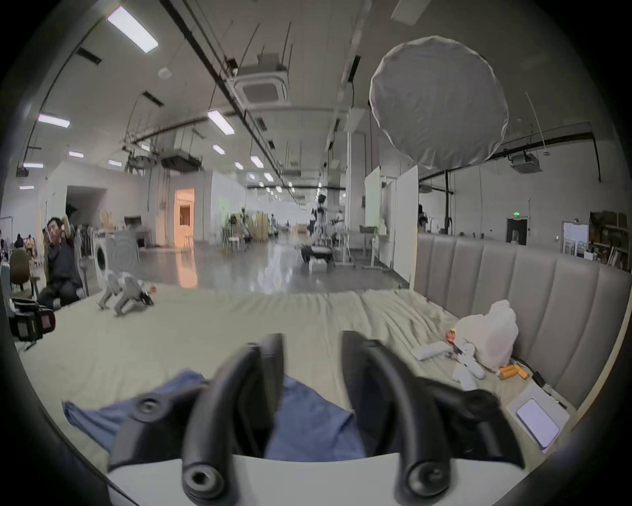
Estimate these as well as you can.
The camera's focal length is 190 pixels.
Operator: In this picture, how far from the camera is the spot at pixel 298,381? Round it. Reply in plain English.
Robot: The depth is 39 cm.
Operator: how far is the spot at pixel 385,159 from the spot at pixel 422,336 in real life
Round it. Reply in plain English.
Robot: The distance is about 697 cm.
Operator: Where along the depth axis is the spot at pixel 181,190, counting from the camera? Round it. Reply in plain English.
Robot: Close to 592 cm.
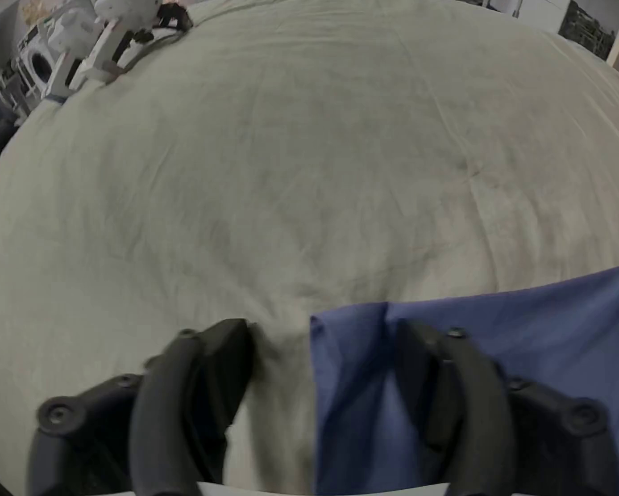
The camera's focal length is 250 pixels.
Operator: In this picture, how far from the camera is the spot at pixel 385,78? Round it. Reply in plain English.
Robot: The depth is 19 cm.
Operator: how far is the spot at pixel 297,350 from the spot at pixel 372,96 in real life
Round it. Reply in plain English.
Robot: The distance is about 19 cm.
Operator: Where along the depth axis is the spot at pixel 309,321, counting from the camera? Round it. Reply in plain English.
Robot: Close to 11 cm.
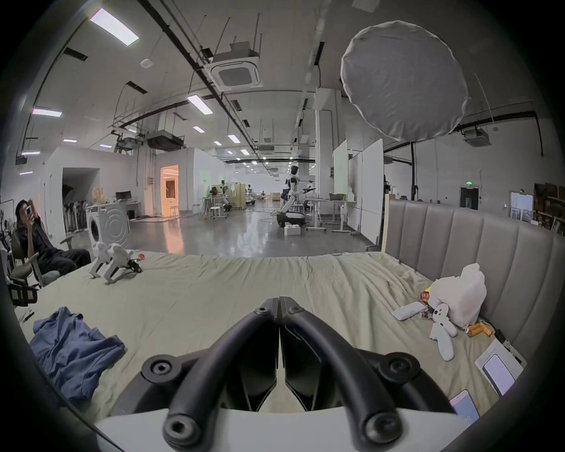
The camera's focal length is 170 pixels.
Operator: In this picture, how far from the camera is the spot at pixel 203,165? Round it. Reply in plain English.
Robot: The depth is 663 cm.
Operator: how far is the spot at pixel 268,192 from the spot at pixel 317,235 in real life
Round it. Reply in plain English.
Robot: The distance is about 436 cm.
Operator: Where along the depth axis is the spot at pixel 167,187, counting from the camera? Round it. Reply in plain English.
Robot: Close to 623 cm.
